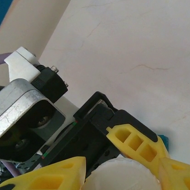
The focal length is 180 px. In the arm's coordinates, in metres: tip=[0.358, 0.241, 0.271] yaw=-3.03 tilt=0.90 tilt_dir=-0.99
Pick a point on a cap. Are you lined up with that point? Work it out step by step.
Cap: pixel (123, 188)
Going straight down, the gripper lands at: (122, 165)
Error right in the picture ≈ 0.007 m
Error up in the picture ≈ -0.009 m
Picture right, in the arm's axes = (cos(yaw), sin(yaw)) = (cos(-3.03), sin(-3.03)) = (-0.994, -0.111)
Picture up, in the arm's axes = (-sin(yaw), cos(yaw)) = (0.111, -0.994)
Move = error right * picture right + error up * picture up = 0.007 * (-0.994, -0.111) + (-0.009) * (0.111, -0.994) = (-0.008, 0.008) m
Goal = tip + move = (0.358, 0.241) + (-0.008, 0.008) = (0.350, 0.249) m
Distance to move = sqrt((-0.008)^2 + 0.008^2) = 0.011 m
Lined up (within 0.02 m)? 0.011 < 0.02, so yes
